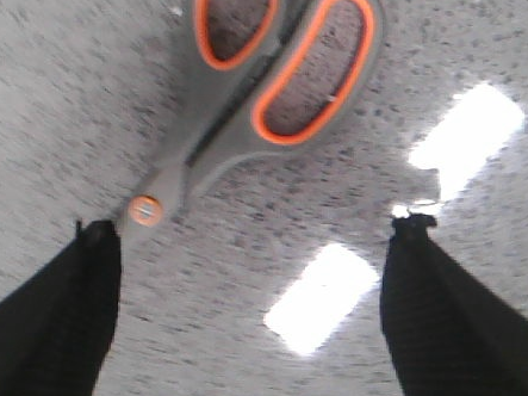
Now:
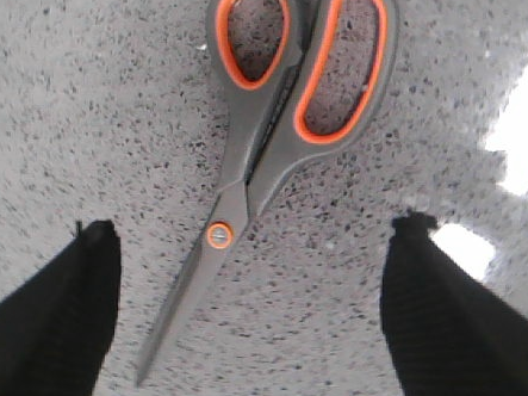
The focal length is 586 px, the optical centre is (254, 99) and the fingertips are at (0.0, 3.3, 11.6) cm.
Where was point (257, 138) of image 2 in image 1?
[211, 120]
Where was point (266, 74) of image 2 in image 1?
[236, 57]
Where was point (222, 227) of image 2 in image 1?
[149, 202]
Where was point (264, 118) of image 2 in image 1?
[222, 102]
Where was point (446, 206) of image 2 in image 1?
[379, 236]
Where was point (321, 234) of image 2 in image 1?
[250, 234]
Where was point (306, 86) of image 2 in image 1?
[275, 81]
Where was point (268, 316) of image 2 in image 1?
[172, 304]
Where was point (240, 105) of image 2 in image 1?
[201, 82]
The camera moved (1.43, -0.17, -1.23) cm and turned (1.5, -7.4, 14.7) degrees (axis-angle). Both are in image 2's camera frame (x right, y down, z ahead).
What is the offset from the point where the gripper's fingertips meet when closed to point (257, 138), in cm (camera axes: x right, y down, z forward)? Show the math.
Same point in image 1: (211, 120)
Lens distortion: small
Corrected for the turn = (211, 120) rotated by (-1.5, 7.4, -14.7) degrees = (295, 136)
Parallax in x = 295 - 257 = 38 px
Pixels from centre = 295 - 254 = 41 px
Depth = (focal length * move right - pixels from centre * move ahead) / parallax = (586 * 1.43 - 41 * (-1.23)) / 38 = (837.98 - (-50.43)) / 38 = 888.41 / 38 = 23.4 cm
Right of the camera = (x - centre x) * depth / focal length = (257 - 254) * 23.4 / 586 = 0.1 cm
Down from the camera = (y - centre y) * depth / focal length = (138 - 99) * 23.4 / 586 = 1.6 cm
Offset = (right, down, depth) - fingertips = (0.1, 1.6, 23.4) - (0.0, 3.3, 11.6) = (0.1, -1.7, 11.8) cm
If I closed now, would that point be between the fingertips? no
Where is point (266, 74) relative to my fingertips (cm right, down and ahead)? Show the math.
Same point in image 1: (236, 57)
Lens distortion: small
Corrected for the turn = (236, 57) rotated by (-1.5, 7.4, -14.7) degrees = (303, 68)
Parallax in x = 303 - 266 = 37 px
Pixels from centre = 303 - 254 = 49 px
Depth = (focal length * move right - pixels from centre * move ahead) / parallax = (586 * 1.43 - 49 * (-1.23)) / 37 = (837.98 - (-60.27)) / 37 = 898.25 / 37 = 24.3 cm
Right of the camera = (x - centre x) * depth / focal length = (266 - 254) * 24.3 / 586 = 0.5 cm
Down from the camera = (y - centre y) * depth / focal length = (74 - 99) * 24.3 / 586 = -1.0 cm
Offset = (right, down, depth) - fingertips = (0.5, -1.0, 24.3) - (0.0, 3.3, 11.6) = (0.5, -4.3, 12.7) cm
If I closed now, would that point be between the fingertips? no
